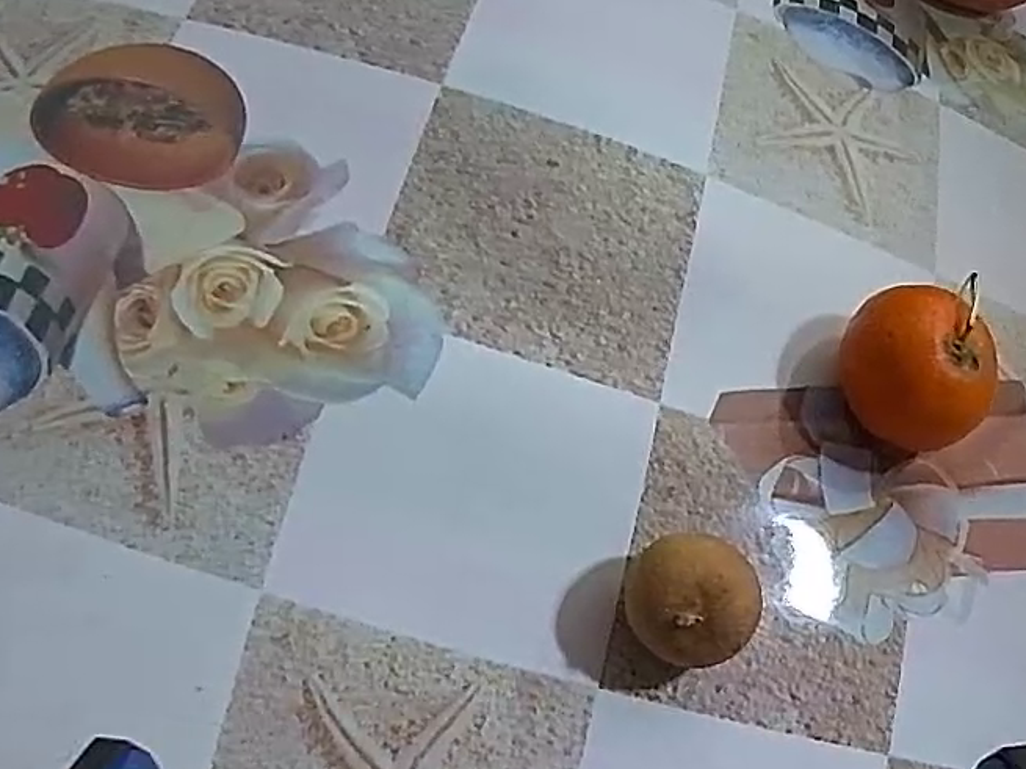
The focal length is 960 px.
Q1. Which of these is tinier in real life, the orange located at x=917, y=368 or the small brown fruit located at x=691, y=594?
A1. the small brown fruit

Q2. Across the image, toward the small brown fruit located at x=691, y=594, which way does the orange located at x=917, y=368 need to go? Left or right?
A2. left

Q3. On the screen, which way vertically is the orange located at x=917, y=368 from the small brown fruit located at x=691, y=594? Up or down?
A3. up

